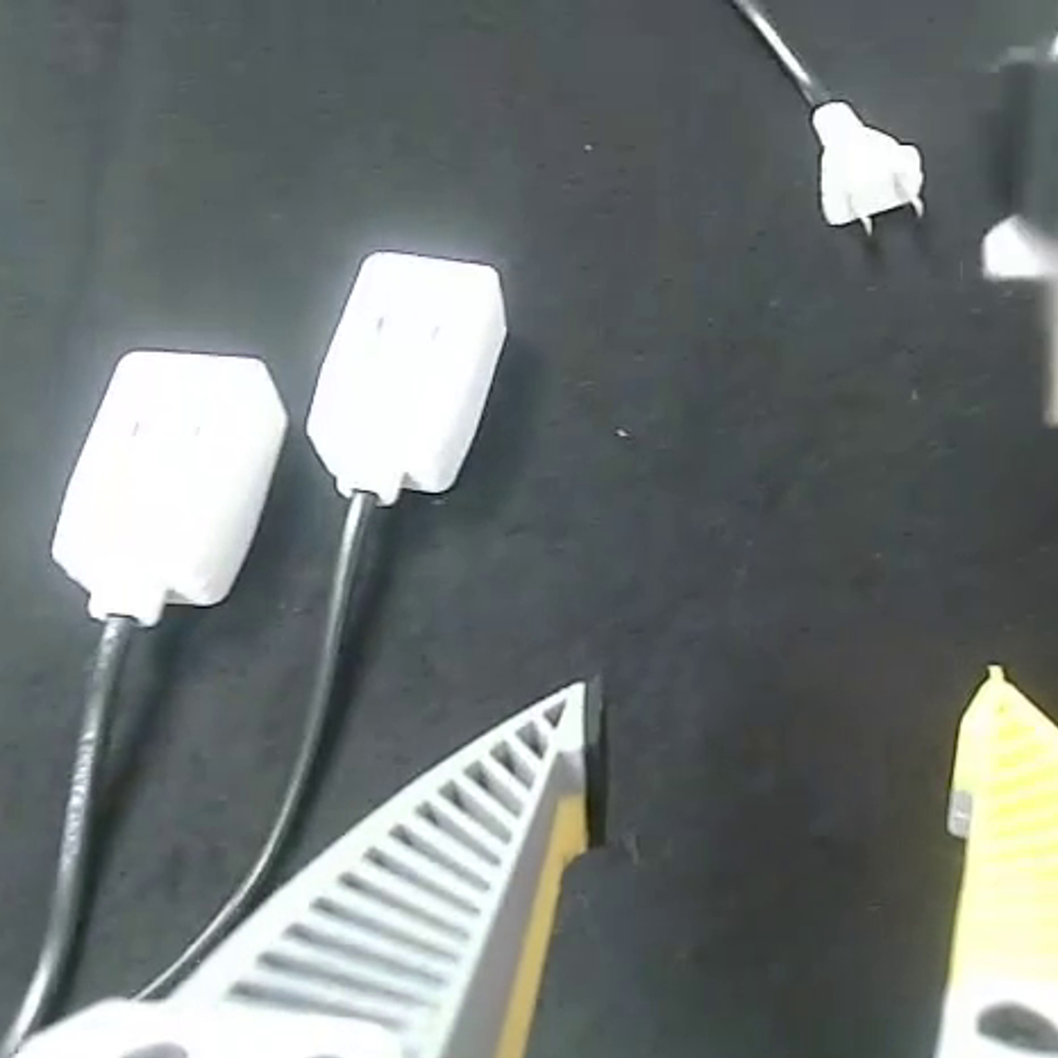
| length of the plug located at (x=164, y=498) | 2.1 in |
